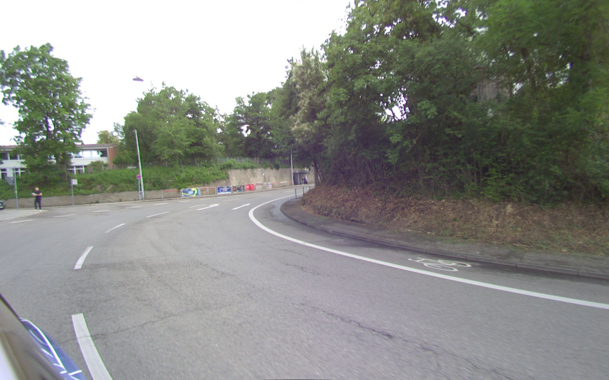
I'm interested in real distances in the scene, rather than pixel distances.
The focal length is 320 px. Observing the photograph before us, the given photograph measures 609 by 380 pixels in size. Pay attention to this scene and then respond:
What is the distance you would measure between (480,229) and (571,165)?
290 cm

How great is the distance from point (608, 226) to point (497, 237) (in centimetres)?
224

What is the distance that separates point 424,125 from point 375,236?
442 cm

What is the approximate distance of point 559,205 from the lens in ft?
28.0

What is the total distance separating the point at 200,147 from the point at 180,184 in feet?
24.0

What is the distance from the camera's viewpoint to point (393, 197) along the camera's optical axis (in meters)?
12.6

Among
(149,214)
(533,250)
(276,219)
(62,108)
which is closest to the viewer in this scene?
(533,250)

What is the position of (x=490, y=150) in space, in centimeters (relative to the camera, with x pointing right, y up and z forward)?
(593, 116, 987)

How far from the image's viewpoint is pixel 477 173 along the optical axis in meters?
10.2

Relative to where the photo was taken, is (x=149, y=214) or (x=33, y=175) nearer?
(x=149, y=214)

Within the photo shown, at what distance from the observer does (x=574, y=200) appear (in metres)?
8.54

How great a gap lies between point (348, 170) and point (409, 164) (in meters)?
4.35

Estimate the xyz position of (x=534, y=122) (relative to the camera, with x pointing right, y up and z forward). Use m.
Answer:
(6.33, 1.75, 8.54)

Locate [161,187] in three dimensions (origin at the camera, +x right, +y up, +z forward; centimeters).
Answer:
(-1746, 17, 3997)

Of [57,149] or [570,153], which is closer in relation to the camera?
[570,153]

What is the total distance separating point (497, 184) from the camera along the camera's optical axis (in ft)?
31.8

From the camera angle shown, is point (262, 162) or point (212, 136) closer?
point (212, 136)

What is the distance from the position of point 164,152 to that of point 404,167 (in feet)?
131

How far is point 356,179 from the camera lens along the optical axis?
16.2 metres

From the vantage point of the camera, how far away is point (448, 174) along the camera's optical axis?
38.7 ft

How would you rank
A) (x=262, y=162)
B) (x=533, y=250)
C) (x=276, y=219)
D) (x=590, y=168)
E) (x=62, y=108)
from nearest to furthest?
(x=533, y=250), (x=590, y=168), (x=276, y=219), (x=62, y=108), (x=262, y=162)

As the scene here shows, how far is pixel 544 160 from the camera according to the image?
854 centimetres

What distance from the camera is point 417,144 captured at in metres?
11.7
